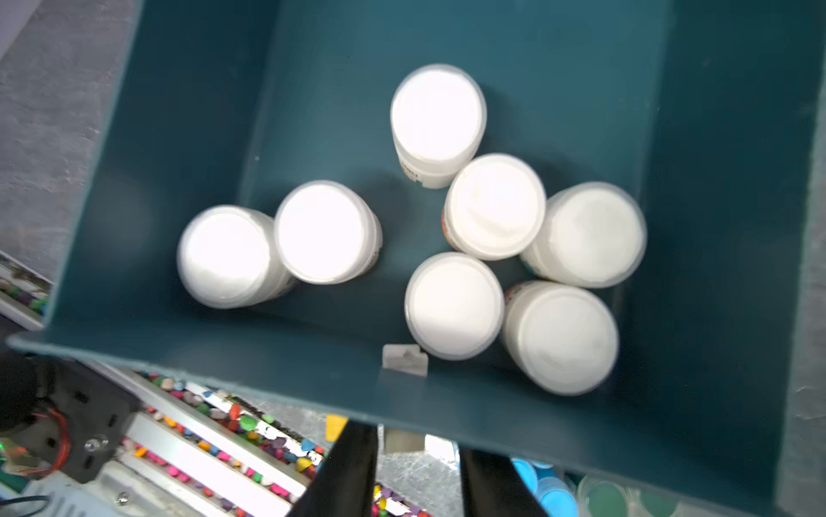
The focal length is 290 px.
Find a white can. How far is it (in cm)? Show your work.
Pixel: (328, 228)
Opposite edges: (302, 184), (349, 279)
Size in the image = √((349 − 302)² + (279 − 184)²) = 106 px
Real size ≈ 3.5 cm
Depth = focal length × real size / size in the image = 290 × 3.5 / 106 = 9.6 cm
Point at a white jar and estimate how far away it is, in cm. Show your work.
Pixel: (437, 108)
Opposite edges: (391, 126), (485, 126)
Size in the image = 485 − 391 = 94 px
Real size ≈ 3.2 cm
Depth = focal length × real size / size in the image = 290 × 3.2 / 94 = 9.9 cm
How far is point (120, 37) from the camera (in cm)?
30.9
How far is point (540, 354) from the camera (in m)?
0.096
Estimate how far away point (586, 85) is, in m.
0.133
